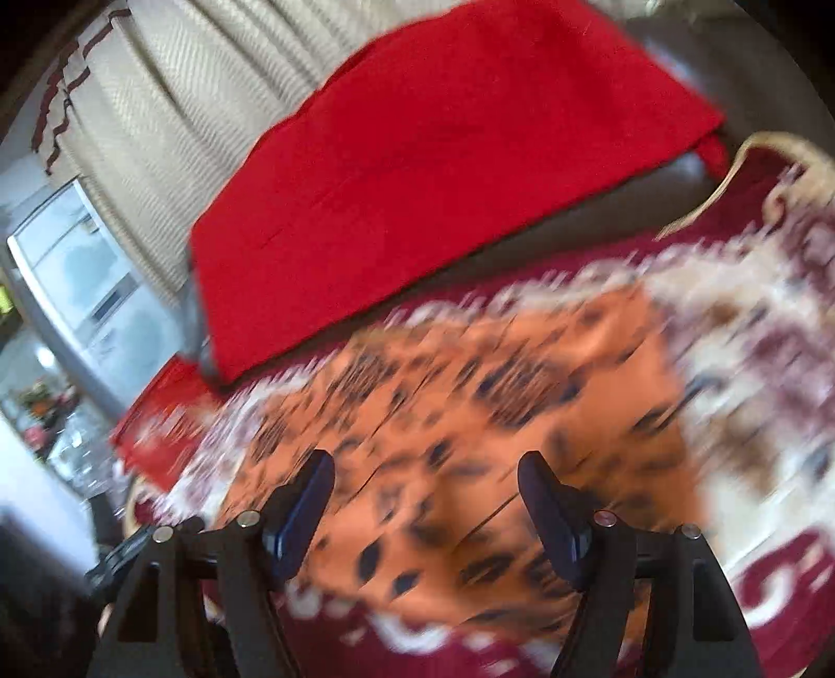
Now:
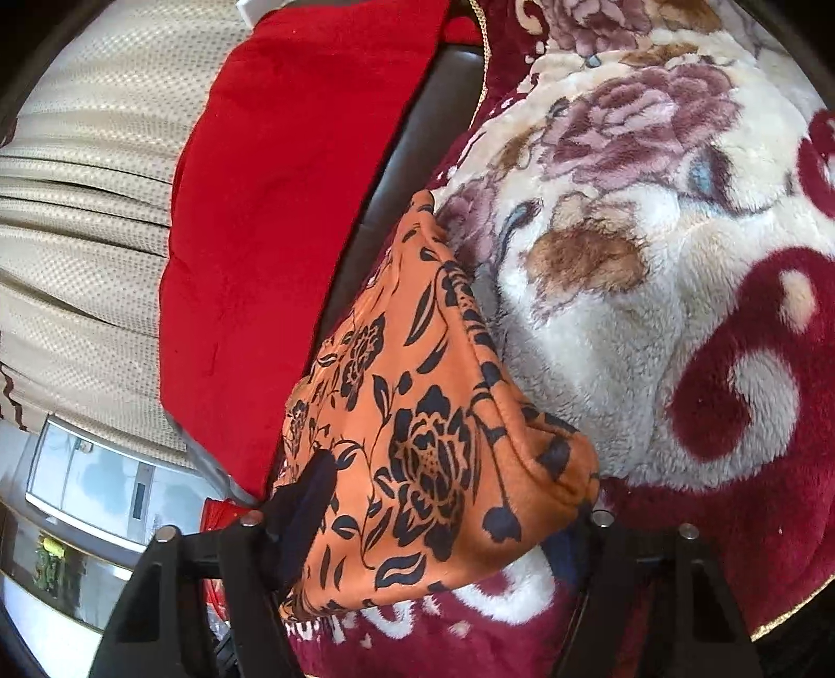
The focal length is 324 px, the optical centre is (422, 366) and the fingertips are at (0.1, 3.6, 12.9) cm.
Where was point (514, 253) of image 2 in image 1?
[699, 408]
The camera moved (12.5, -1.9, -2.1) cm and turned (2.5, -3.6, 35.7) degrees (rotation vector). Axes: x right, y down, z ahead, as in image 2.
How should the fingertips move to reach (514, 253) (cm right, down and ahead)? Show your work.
Same point in image 1: (699, 408)
Lens distortion: too large to triangulate
Depth by eye ≈ 16.9 cm
Right of the camera ≈ 5.2 cm
Down from the camera ≈ -6.4 cm
Offset = (right, down, depth) − fingertips = (5.2, -6.4, 16.9) − (0.1, 3.6, 12.9) = (5.1, -10.0, 4.0) cm
Would closing now pinch that exact spot? no
